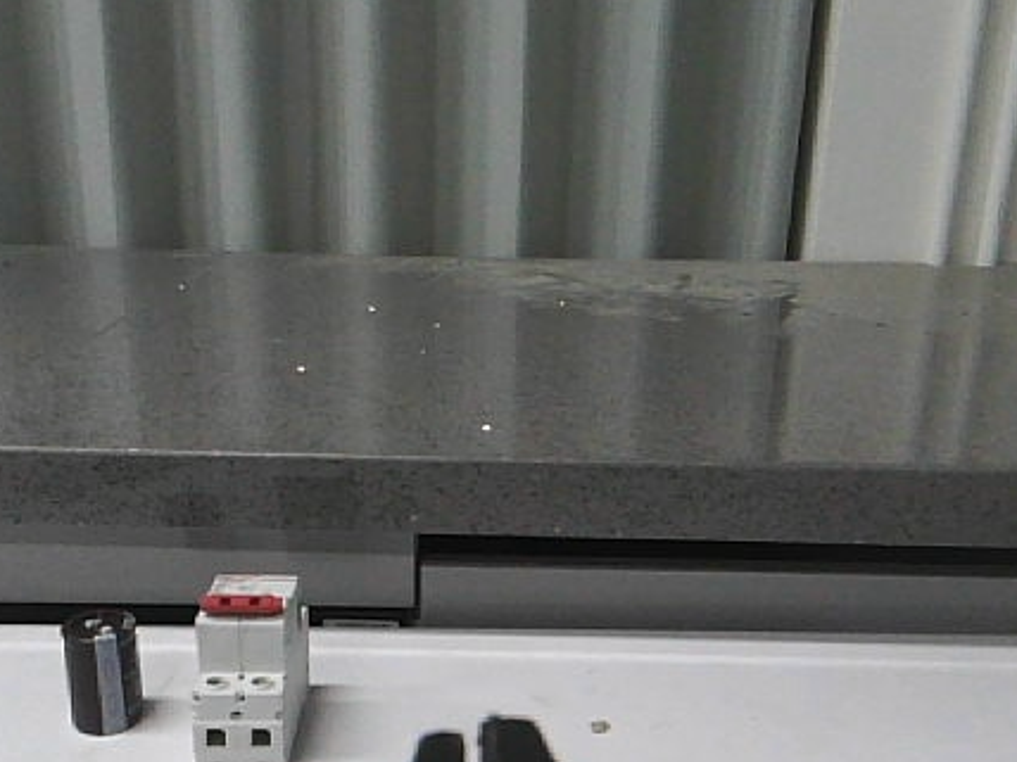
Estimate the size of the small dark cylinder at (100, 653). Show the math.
Real size ≈ 5.2 cm
Edge pixels: (96, 610), (110, 733)
Size in pixels = √((110 − 96)² + (733 − 610)²) = 124 px
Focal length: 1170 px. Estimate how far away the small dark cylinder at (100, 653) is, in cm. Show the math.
Distance = focal length × real size ÷ size in pixels = 1170 × 5.2 ÷ 124 = 49.1 cm
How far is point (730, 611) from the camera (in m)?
0.599
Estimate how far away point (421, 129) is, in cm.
113.6
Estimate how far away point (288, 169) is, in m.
1.151
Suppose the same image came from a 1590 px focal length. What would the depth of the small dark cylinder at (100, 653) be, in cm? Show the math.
Distance = focal length × real size ÷ size in pixels = 1590 × 5.2 ÷ 124 = 66.7 cm
